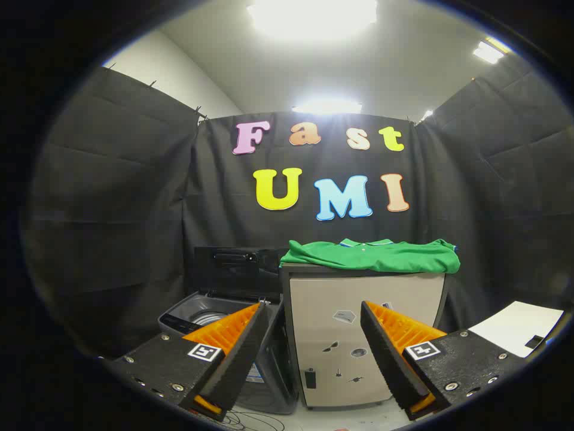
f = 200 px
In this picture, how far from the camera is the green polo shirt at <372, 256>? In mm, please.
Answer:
395 millimetres.
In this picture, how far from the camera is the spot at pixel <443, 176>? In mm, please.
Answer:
907 millimetres.
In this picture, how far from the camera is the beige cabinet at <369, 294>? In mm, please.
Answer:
369 millimetres.
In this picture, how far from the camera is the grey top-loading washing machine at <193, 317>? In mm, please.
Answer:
582 millimetres.
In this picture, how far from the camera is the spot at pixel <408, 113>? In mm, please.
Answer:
2455 millimetres.
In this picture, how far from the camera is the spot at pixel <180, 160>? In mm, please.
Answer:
1186 millimetres.
